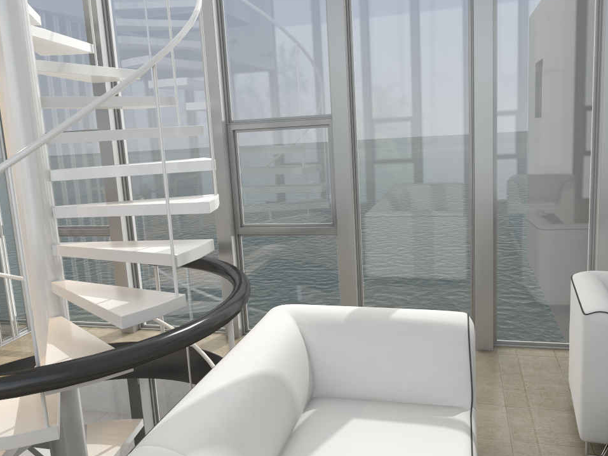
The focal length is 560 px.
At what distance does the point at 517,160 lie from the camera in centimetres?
364

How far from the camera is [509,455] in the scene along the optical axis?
2.62 meters

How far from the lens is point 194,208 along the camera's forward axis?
2.92 m

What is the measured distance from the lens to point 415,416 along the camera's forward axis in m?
2.27

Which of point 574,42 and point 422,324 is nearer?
point 422,324

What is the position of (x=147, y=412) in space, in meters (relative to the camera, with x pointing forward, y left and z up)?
(4.72, 1.31, -1.55)

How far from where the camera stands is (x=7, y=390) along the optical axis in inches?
82.5

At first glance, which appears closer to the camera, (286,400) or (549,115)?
(286,400)

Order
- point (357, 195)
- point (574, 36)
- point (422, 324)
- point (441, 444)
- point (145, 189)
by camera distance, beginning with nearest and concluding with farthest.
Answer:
point (441, 444) < point (422, 324) < point (574, 36) < point (357, 195) < point (145, 189)

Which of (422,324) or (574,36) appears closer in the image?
(422,324)

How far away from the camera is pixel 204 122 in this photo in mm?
4158

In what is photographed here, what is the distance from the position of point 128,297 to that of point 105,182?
1.92 m

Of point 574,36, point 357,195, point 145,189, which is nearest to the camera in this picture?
point 574,36

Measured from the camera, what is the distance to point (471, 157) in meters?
3.70

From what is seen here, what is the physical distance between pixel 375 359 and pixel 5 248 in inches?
134

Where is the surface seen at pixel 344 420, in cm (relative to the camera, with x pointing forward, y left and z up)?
(226, -16, -77)

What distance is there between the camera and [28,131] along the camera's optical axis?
2928 mm

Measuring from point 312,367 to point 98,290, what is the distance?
116 cm

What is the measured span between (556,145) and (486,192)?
0.52m

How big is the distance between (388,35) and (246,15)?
39.8 inches

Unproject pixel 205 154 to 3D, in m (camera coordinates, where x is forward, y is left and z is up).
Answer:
(4.20, 0.74, 0.55)

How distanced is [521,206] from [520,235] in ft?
0.64

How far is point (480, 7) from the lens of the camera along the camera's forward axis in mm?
3424
